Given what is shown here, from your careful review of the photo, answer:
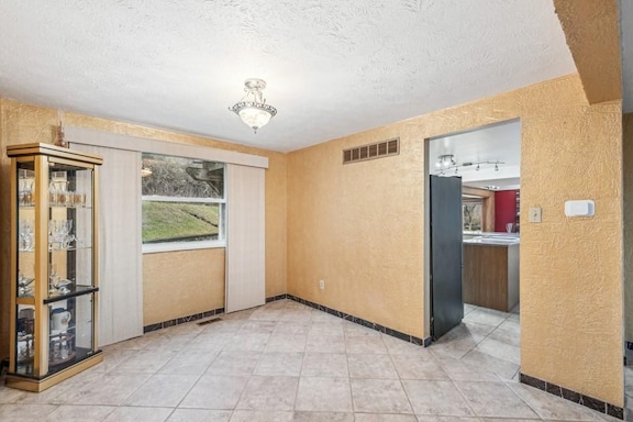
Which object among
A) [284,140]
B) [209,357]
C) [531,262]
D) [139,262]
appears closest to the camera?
[531,262]

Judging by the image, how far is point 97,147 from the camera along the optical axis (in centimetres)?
312

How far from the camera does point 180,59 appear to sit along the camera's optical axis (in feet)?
6.56

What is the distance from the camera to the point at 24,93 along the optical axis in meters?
2.55

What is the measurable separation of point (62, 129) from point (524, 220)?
430 centimetres

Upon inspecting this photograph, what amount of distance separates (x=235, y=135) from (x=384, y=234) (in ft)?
7.51

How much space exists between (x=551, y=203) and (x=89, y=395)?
383 cm

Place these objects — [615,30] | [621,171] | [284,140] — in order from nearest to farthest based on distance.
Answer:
1. [615,30]
2. [621,171]
3. [284,140]

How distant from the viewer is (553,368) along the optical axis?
90.9 inches

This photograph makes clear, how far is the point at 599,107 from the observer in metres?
2.12

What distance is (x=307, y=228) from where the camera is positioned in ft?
15.1

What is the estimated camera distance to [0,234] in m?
2.47

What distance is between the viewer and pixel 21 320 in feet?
7.97

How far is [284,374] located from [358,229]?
191 centimetres

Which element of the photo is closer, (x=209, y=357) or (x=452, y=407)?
(x=452, y=407)

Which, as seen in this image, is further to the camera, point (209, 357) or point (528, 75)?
point (209, 357)

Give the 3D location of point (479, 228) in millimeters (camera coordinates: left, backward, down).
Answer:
(-4643, -8545, 483)

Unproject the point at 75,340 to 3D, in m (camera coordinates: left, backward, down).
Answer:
(2.23, -2.71, 1.19)

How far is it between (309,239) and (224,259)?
50.2 inches

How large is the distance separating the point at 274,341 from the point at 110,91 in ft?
9.43

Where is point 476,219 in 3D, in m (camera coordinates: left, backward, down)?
(-4.56, -8.56, 0.23)

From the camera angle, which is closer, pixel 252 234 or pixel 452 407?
pixel 452 407

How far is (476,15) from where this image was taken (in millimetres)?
1581
